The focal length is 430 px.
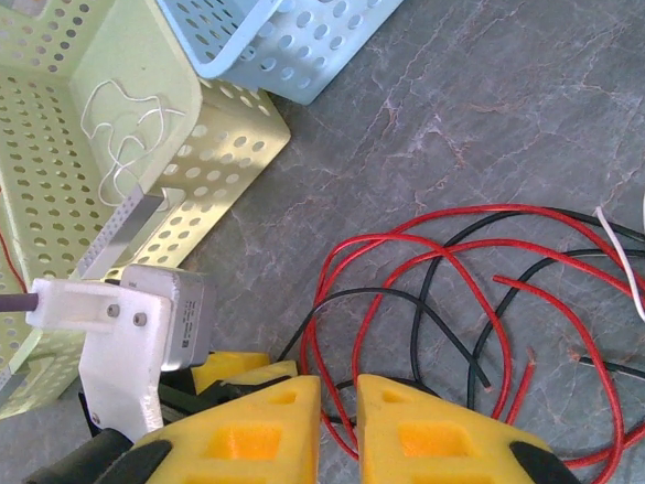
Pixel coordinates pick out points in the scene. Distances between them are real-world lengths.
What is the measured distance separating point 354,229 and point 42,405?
393 mm

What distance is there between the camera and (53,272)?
0.323 meters

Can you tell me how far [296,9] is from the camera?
0.635 feet

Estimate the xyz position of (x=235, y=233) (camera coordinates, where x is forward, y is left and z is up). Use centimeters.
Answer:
(31.3, 6.2, 0.6)

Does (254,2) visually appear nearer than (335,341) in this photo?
No

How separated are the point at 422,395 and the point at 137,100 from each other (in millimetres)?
384

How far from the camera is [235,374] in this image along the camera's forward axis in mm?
257

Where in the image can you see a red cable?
[366,321]

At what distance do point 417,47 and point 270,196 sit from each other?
0.429 feet

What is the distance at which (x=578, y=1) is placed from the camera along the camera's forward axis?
18.8 centimetres

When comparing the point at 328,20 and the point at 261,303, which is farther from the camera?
the point at 261,303

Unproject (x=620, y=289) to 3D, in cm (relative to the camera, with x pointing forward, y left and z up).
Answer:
(17.3, -12.3, -2.0)

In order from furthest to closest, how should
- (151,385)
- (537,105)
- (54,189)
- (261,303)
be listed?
(54,189) > (261,303) > (537,105) > (151,385)

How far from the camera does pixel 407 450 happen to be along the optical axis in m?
0.068

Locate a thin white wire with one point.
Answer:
(122, 138)

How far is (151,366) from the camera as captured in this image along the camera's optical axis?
173mm

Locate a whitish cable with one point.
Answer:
(630, 273)

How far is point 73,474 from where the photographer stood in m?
0.173

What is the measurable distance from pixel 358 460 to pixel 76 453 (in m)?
0.143

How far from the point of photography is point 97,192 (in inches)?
15.62
